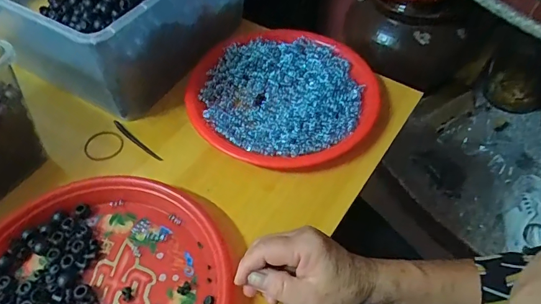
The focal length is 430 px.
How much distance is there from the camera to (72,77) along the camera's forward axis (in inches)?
19.70

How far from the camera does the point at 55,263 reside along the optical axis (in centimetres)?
39.2

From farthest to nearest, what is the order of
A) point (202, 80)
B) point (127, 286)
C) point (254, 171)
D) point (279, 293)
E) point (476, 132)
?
point (476, 132) > point (202, 80) > point (254, 171) > point (127, 286) > point (279, 293)

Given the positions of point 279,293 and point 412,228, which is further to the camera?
point 412,228

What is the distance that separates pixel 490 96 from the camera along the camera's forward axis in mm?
1188

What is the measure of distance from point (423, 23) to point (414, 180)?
1.209 ft

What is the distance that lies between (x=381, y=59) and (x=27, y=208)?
3.083 feet

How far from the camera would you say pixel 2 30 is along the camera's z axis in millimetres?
478

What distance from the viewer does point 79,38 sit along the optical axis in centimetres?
39.2

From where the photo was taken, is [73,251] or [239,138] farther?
[239,138]

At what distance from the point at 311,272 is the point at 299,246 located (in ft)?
0.07

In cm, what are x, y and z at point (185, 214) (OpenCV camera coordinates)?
(-8.6, 6.3, 42.8)

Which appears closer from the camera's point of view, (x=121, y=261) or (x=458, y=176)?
(x=121, y=261)

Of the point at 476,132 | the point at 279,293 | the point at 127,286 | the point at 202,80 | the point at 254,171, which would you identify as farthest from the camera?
the point at 476,132

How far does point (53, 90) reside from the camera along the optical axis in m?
0.57

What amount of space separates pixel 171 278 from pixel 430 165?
0.79 m

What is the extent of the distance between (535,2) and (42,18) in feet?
2.04

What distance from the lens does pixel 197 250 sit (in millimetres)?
412

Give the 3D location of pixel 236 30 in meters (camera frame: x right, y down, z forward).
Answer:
(-0.049, -0.179, 0.627)

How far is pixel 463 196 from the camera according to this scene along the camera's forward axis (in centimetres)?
100.0

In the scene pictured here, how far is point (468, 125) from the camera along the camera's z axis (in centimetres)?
97.5

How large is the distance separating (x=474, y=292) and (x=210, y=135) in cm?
30.0

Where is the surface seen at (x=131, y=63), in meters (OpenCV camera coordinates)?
(-0.153, -0.098, 0.469)
